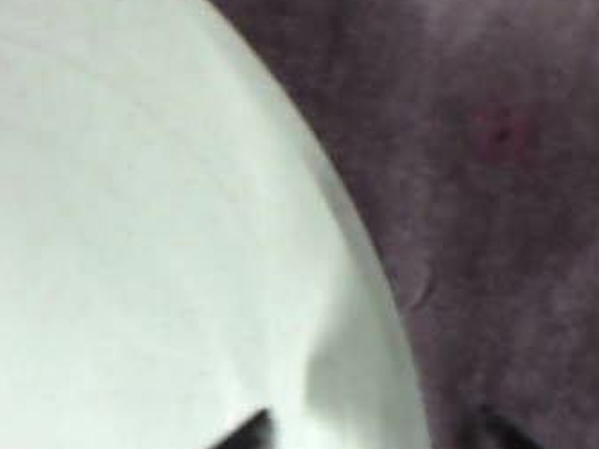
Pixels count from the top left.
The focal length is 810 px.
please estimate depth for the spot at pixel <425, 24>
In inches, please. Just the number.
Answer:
5.0
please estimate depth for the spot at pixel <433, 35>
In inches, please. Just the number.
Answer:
5.0
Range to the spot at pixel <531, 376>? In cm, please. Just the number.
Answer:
12.9
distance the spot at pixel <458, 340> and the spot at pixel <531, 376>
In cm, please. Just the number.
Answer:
1.3
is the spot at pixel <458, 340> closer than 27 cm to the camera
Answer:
Yes.
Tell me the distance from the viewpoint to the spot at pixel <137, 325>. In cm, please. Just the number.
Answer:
14.6
